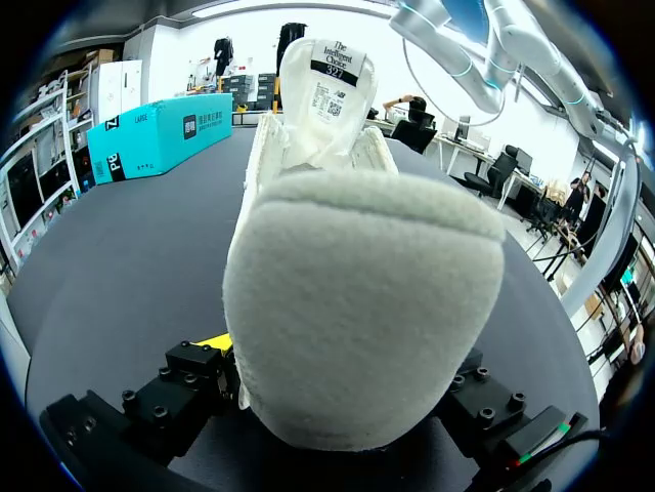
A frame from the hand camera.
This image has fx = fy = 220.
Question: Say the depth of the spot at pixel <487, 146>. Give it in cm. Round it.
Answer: ~262cm

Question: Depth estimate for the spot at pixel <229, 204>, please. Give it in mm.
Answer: ~251mm

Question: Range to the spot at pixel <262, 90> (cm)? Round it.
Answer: ~204cm

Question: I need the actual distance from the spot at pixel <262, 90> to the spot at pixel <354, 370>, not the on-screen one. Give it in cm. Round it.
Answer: ~294cm

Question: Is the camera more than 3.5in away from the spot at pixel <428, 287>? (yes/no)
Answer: no

